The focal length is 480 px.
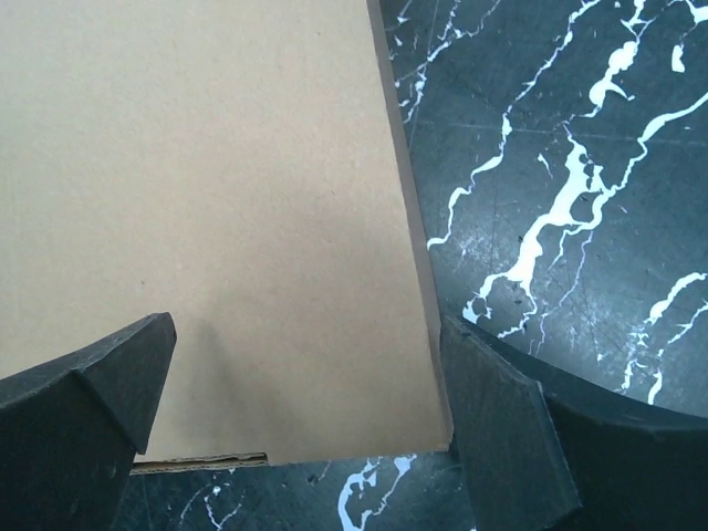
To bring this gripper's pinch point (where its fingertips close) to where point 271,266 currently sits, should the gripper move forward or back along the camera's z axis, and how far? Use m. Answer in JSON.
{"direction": "forward", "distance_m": 0.029}

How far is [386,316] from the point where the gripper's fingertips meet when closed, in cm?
3.4

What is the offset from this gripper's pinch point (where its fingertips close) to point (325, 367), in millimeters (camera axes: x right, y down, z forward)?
(6, 17, 22)

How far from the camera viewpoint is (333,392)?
0.17 m

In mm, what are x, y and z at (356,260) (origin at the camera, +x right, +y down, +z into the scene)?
(1, -2, 172)

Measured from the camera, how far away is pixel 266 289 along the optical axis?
17.6cm

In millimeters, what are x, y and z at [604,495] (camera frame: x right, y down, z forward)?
(34, 31, 66)

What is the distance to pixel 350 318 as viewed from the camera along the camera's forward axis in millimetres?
171

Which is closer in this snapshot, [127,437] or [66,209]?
[127,437]

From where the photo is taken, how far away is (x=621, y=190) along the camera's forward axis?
0.20m

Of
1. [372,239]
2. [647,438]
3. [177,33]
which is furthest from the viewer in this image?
[177,33]

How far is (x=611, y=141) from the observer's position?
20.1 centimetres

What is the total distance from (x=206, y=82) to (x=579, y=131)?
154mm

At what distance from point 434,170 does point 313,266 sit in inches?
3.10

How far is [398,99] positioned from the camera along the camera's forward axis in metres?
0.22

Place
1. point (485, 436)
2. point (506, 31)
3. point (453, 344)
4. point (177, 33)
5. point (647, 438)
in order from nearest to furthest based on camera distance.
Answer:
1. point (647, 438)
2. point (485, 436)
3. point (453, 344)
4. point (177, 33)
5. point (506, 31)

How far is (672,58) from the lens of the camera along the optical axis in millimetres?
198

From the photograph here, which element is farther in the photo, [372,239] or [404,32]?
[404,32]

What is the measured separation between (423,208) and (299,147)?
2.61 inches

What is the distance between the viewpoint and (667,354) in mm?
189

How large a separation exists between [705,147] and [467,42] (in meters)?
0.10

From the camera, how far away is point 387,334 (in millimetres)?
168

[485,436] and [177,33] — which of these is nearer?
[485,436]

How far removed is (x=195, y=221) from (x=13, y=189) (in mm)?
90

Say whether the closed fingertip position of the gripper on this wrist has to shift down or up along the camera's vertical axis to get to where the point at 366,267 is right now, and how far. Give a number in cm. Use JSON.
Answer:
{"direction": "up", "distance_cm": 1.9}

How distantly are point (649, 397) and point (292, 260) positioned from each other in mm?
147

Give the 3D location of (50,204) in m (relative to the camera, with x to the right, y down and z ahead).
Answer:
(-0.130, -0.026, 0.197)
